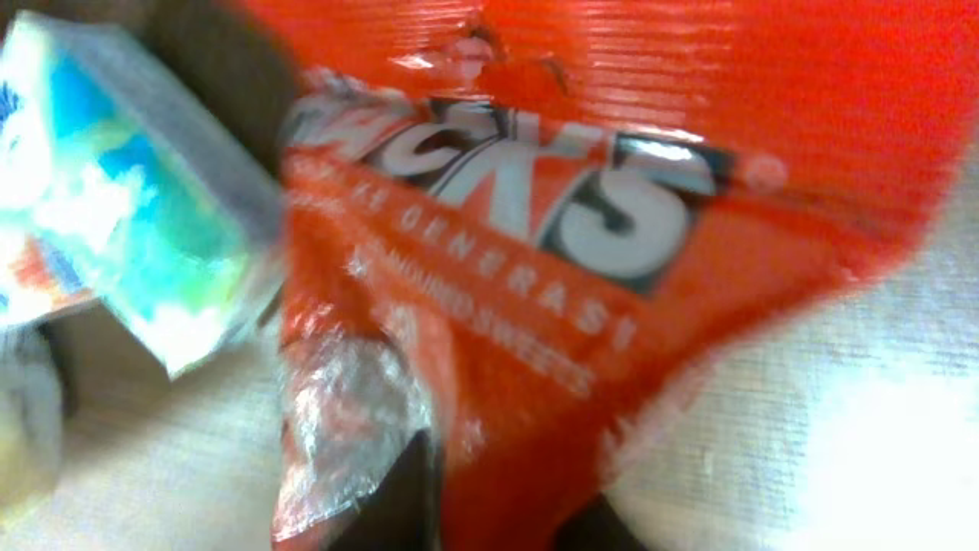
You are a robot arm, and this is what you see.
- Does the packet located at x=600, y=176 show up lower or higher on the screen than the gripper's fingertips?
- higher
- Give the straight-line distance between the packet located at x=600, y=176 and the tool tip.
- about 58 millimetres
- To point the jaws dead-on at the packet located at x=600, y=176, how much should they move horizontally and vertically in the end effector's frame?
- 22 millimetres to the right, 49 millimetres up
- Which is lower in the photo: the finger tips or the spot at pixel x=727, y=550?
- the spot at pixel x=727, y=550
